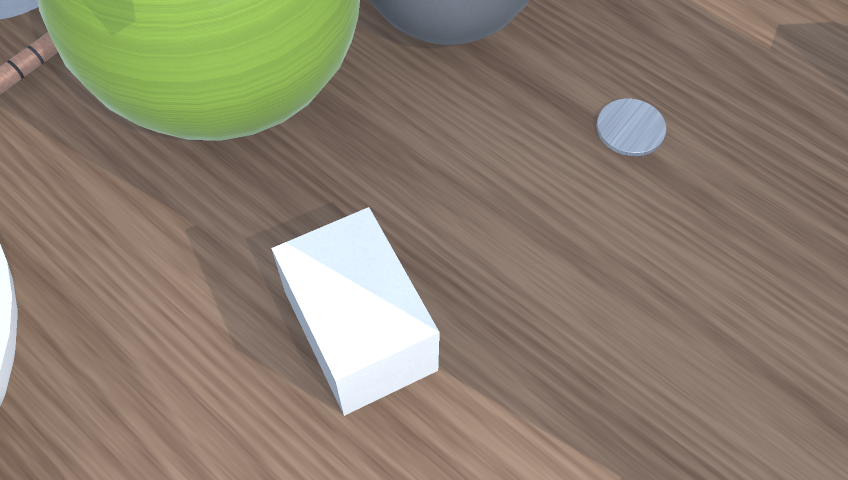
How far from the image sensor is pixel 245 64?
207mm

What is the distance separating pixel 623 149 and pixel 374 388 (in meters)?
0.103

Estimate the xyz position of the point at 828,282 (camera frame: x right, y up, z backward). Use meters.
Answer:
(0.108, -0.011, -0.232)

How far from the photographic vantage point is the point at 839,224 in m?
0.241

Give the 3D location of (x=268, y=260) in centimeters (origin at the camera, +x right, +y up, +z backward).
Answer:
(-4.2, -0.6, -23.5)

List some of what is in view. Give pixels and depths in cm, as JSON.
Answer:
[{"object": "coin", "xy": [631, 127], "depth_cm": 25.6}]

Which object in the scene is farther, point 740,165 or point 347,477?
point 740,165

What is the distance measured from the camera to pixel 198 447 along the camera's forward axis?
0.210 metres

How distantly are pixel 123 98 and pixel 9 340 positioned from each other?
0.065 meters

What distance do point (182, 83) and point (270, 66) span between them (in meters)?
0.021

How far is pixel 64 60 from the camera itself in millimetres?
222

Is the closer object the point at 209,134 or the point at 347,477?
the point at 347,477

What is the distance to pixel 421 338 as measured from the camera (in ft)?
0.650

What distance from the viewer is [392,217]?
0.242 meters

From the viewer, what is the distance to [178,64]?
20.3cm

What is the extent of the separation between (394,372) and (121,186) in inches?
3.99

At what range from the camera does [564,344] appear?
0.732 feet

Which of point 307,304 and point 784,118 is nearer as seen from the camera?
point 307,304
